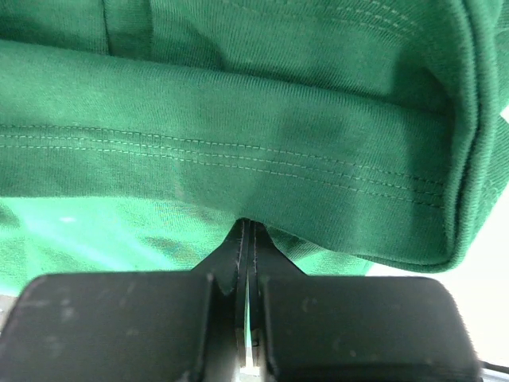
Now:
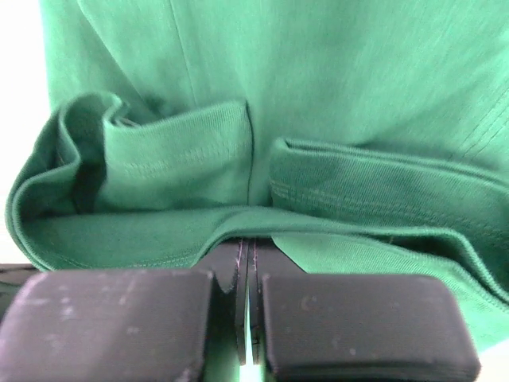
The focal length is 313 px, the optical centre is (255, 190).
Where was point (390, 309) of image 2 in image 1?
on the gripper
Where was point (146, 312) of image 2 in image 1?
on the gripper
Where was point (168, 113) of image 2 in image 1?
out of view
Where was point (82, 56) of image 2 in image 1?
out of view
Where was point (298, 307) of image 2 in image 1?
on the gripper
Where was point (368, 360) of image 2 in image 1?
on the gripper
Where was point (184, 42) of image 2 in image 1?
out of view
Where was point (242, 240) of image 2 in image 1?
on the gripper
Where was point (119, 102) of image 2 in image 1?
out of view
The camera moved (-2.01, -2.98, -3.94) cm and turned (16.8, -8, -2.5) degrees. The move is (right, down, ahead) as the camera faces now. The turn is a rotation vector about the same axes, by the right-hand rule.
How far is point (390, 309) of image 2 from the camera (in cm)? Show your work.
Same point in image 1: it moves with the camera, so can't triangulate
Depth ≈ 3.3 cm
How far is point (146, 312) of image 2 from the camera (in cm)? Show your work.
Same point in image 1: it moves with the camera, so can't triangulate
Depth ≈ 3.3 cm
